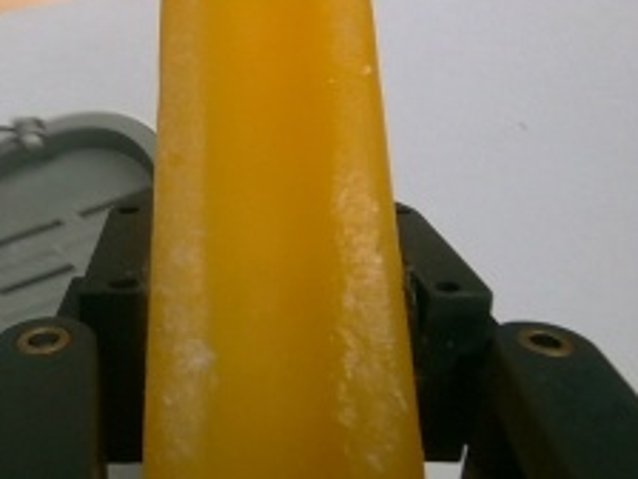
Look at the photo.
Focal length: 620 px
Q: how much deeper in the frame is the grey lid at 15,238 than the point at 252,440
Measure in centimetres. Round it. Digits only.
A: 12
Q: whats closer to the camera the orange block at 280,275 or the point at 92,163
A: orange block at 280,275
Q: Looking at this photo, what's the depth of the point at 81,377? Measure in centimetres. Round it. Digits only.
A: 7
